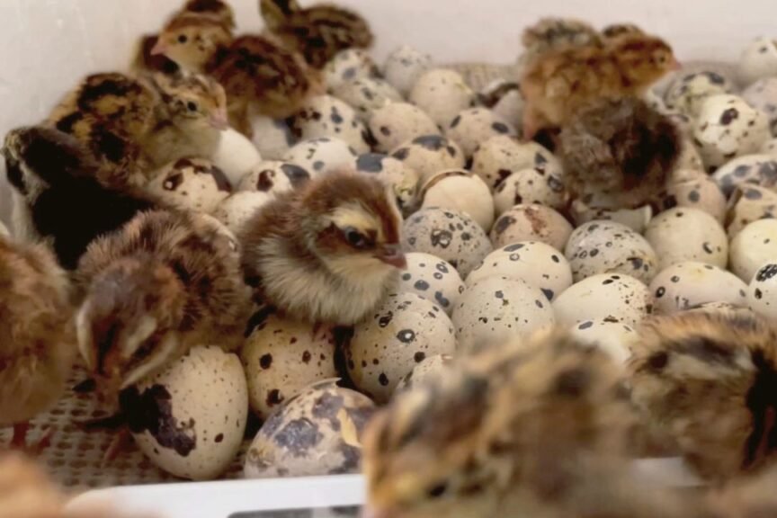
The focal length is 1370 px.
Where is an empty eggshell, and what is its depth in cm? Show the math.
Position in the image: (311, 435)
Edge pixels: (243, 471), (373, 402)
Apparent span = √((373 - 243)² + (471 - 402)²) = 147 px
Physical span ≈ 3.2 cm
Depth = focal length · physical span / apparent span = 1370 · 3.2 / 147 = 29.8 cm
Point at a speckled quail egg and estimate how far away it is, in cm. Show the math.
Position in the image: (191, 414)
Edge pixels: (159, 468), (227, 352)
Apparent span = √((227 - 159)² + (468 - 352)²) = 134 px
Physical span ≈ 3.1 cm
Depth = focal length · physical span / apparent span = 1370 · 3.1 / 134 = 31.7 cm
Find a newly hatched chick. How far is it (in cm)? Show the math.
Position in the image: (157, 296)
Edge pixels: (84, 359), (227, 236)
Apparent span = √((227 - 84)² + (359 - 236)²) = 189 px
Physical span ≈ 4.3 cm
Depth = focal length · physical span / apparent span = 1370 · 4.3 / 189 = 31.2 cm
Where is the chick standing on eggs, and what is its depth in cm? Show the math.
Position in the image: (326, 249)
Edge pixels: (251, 282), (399, 216)
Apparent span = √((399 - 251)² + (282 - 216)²) = 162 px
Physical span ≈ 4.0 cm
Depth = focal length · physical span / apparent span = 1370 · 4.0 / 162 = 33.8 cm
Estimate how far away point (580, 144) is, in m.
0.41
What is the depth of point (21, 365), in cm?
29.3
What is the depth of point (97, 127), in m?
0.39
